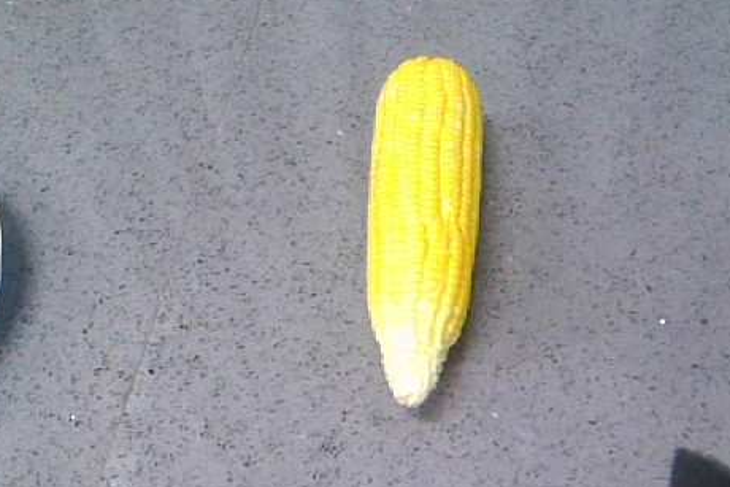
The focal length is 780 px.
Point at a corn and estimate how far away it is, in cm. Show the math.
Location: (427, 145)
Edge pixels: (369, 230), (477, 235)
Span in pixels = √((477 − 369)² + (235 − 230)²) = 108 px
Physical span ≈ 4.6 cm
Distance = focal length × physical span ÷ span in pixels = 780 × 4.6 ÷ 108 = 33.2 cm
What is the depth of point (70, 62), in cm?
45.1
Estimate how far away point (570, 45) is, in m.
0.456
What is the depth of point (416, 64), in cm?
37.4
